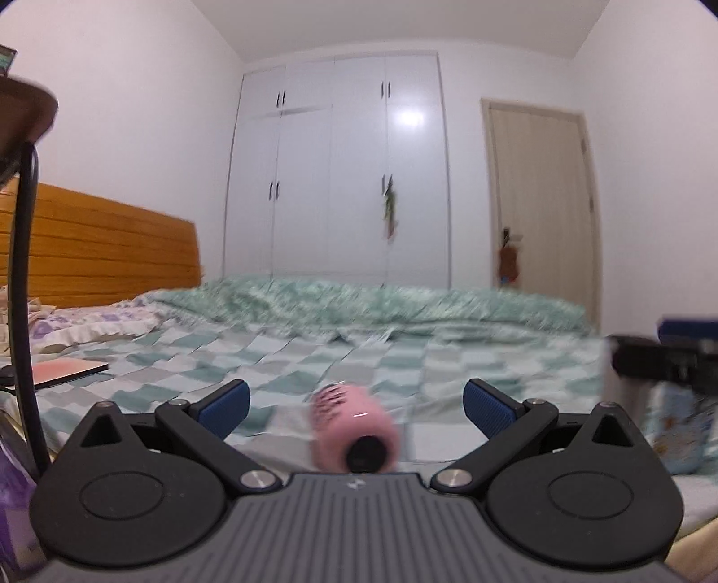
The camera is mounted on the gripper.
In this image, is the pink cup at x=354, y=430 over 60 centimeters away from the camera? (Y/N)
N
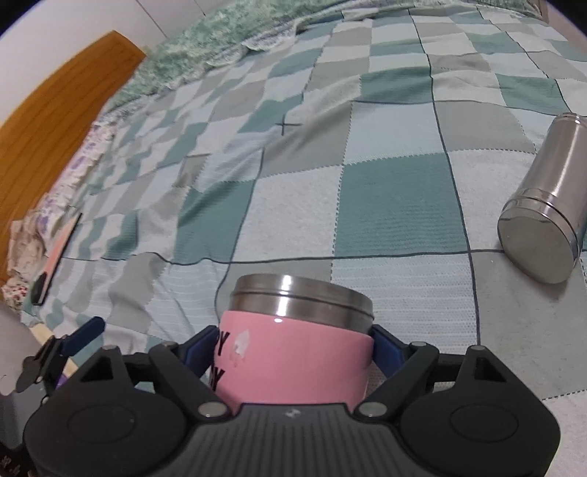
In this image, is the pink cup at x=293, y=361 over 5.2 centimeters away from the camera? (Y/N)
Y
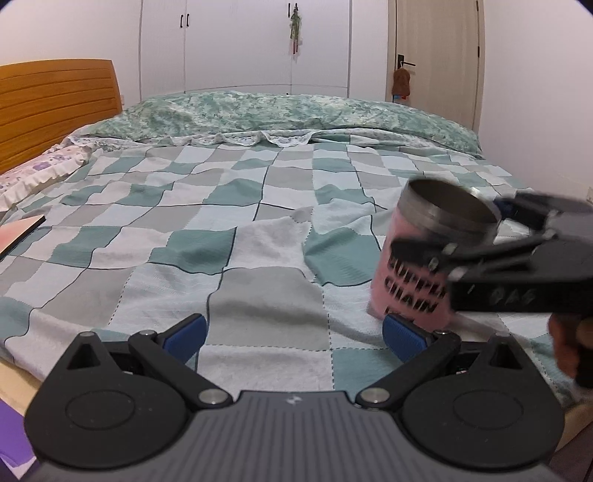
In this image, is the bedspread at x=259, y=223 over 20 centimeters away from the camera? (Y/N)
Y
